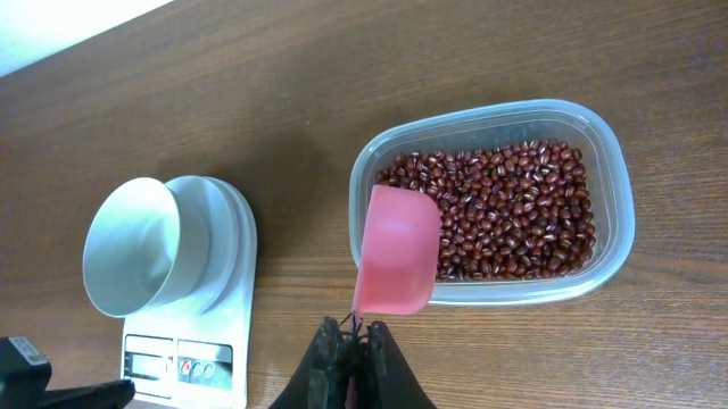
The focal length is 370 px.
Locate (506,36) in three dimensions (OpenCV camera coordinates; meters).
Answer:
(0.126, -0.145, 0.317)

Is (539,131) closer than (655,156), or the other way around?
(539,131)

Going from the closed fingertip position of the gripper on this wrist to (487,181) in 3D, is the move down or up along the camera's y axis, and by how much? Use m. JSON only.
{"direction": "up", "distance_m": 0.050}

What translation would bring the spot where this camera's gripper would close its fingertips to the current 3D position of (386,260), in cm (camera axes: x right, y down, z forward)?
(0.7, -2.0, 0.5)

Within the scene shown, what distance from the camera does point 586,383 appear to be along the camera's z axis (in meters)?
0.237

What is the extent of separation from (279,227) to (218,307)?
0.091 metres

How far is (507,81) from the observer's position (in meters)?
0.307

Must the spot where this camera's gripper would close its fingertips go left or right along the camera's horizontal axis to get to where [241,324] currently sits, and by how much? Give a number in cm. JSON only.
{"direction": "left", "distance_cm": 10.5}

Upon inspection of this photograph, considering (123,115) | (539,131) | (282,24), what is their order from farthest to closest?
(123,115)
(282,24)
(539,131)

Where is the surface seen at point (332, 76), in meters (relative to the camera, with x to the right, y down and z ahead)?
(-0.029, -0.132, 0.382)

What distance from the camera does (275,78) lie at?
0.413 metres

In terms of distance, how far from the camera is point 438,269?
0.805ft

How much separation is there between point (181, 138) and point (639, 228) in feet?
1.534

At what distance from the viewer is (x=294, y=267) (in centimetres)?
34.4

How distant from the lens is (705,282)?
8.89 inches

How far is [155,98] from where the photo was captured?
493 mm

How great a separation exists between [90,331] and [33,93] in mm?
468

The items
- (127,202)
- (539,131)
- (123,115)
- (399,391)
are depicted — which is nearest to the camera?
(399,391)

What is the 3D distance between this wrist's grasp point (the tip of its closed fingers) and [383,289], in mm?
14

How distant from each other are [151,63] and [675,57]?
586mm

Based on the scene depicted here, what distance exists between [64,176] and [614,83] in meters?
0.678

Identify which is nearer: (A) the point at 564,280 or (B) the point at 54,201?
(A) the point at 564,280

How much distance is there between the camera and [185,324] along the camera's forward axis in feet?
1.144

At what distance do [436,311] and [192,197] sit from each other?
0.250m

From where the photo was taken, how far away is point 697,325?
0.730 feet

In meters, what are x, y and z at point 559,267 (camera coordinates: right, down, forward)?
(0.117, 0.038, 0.217)
